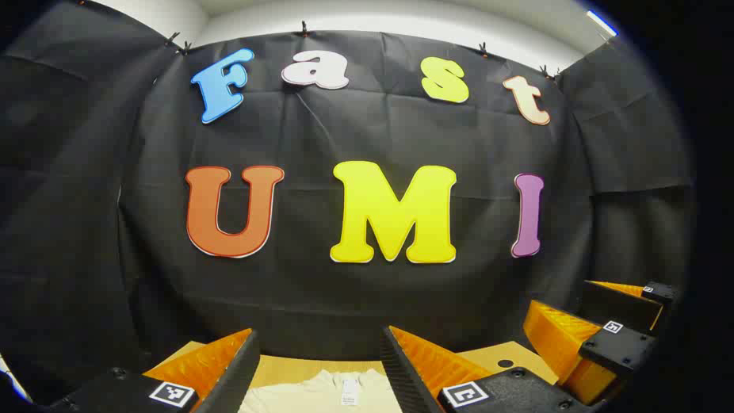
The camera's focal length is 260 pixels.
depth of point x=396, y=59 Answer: 784mm.
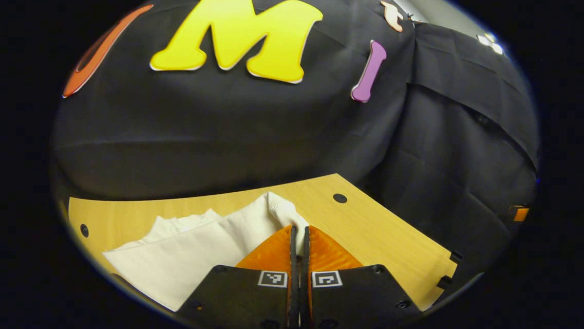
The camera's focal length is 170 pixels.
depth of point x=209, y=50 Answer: 223mm.
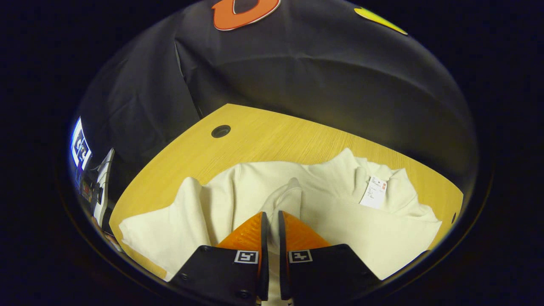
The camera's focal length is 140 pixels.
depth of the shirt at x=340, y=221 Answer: 144mm.
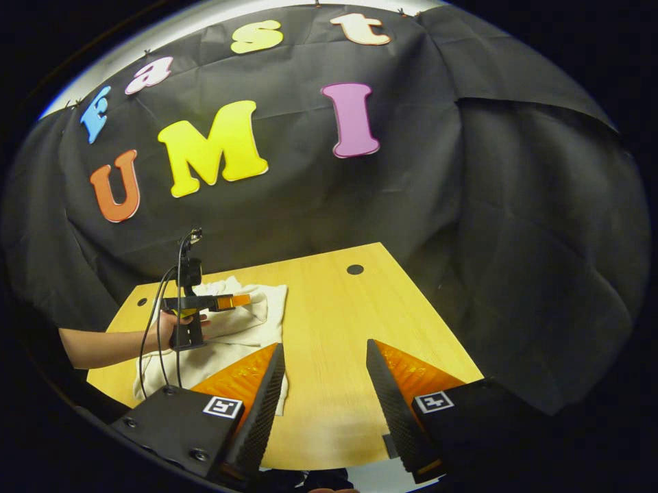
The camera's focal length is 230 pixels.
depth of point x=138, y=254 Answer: 691mm.
